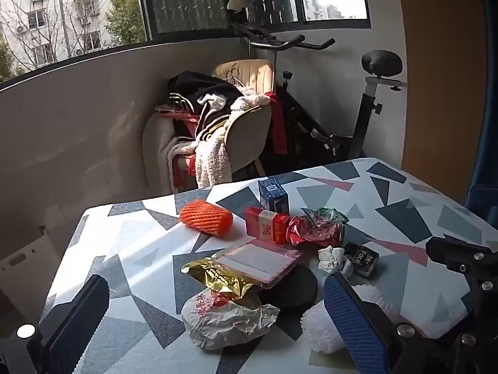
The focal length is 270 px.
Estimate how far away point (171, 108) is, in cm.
124.4
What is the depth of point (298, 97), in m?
1.603
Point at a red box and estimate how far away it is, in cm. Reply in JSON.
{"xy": [264, 225], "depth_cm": 49.0}
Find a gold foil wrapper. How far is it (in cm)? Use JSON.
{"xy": [214, 275], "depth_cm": 38.6}
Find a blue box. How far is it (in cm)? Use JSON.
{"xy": [274, 197], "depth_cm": 49.2}
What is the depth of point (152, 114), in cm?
134.3
